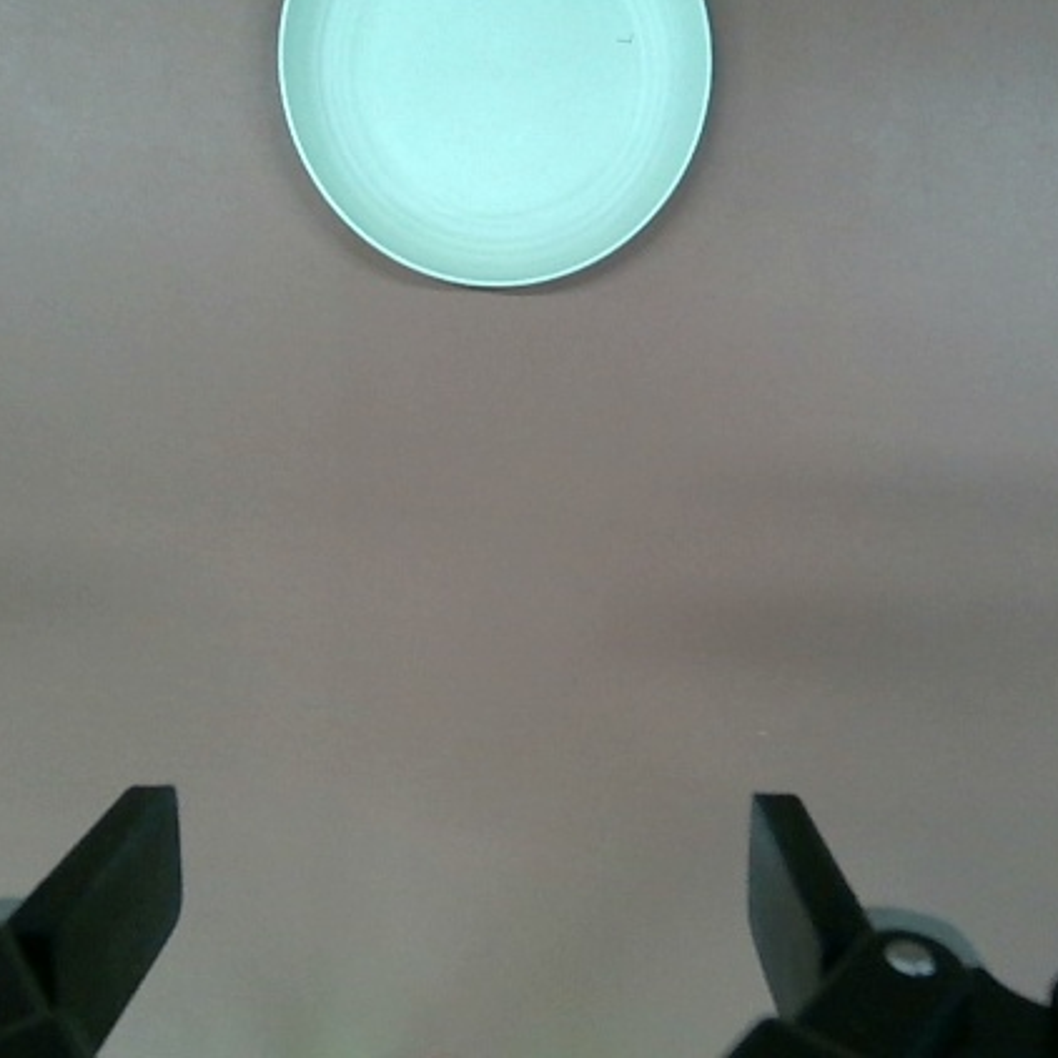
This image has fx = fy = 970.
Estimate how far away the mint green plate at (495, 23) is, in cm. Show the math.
True span: about 22.6 cm
Edge pixels: (279, 70), (710, 70)
Apparent span = 710 - 279 = 431 px
Distance from the camera = focal length * true span / apparent span = 970 * 22.6 / 431 = 50.9 cm
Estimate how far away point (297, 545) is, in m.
0.582
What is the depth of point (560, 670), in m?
0.600
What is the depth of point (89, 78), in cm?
52.5
